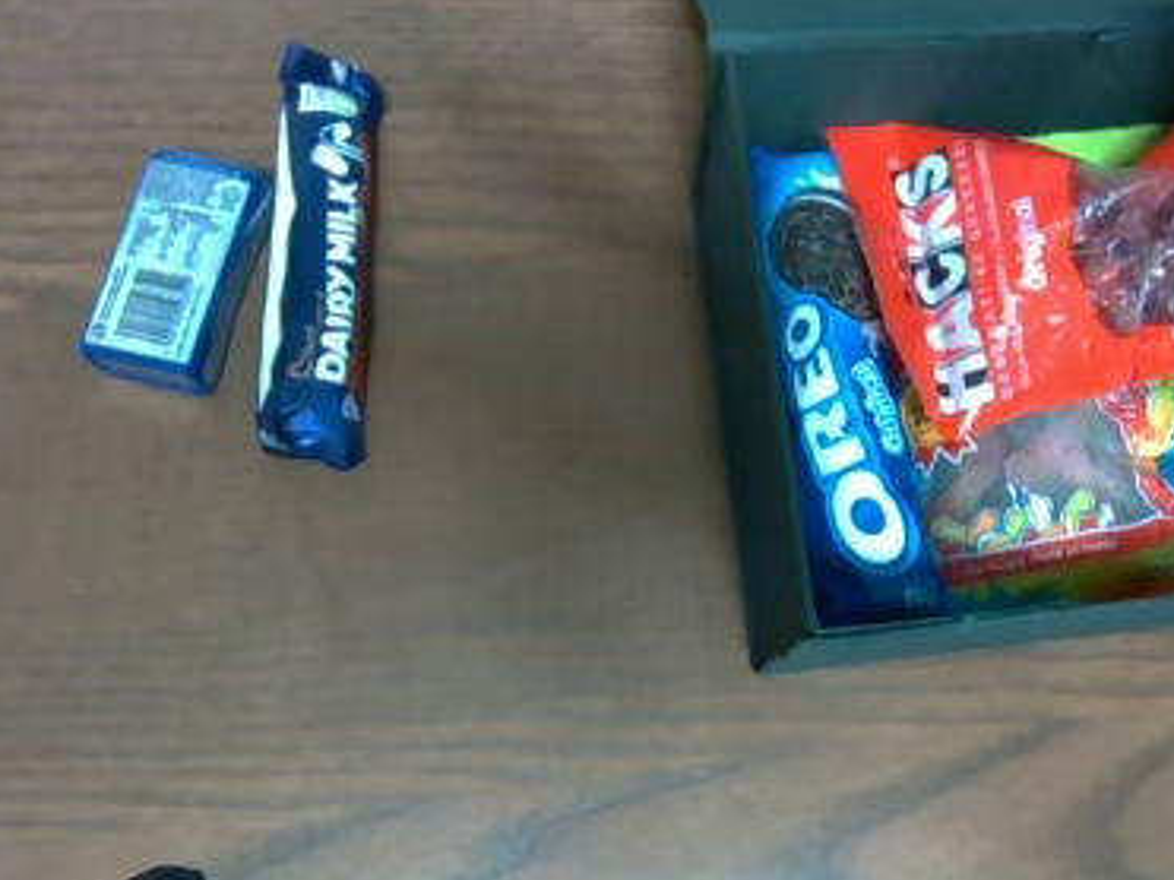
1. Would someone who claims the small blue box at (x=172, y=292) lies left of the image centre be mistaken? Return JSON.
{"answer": "no"}
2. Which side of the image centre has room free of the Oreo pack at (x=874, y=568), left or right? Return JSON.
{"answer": "left"}
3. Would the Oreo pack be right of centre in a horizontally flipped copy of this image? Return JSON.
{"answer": "no"}
